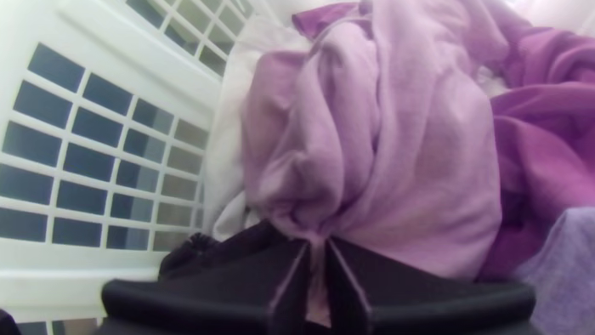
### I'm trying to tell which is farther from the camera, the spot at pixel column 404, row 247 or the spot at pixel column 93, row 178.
The spot at pixel column 93, row 178, I'd say.

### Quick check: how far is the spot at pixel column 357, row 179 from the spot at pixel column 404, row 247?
roughly 34 mm

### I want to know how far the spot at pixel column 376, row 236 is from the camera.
106 mm.

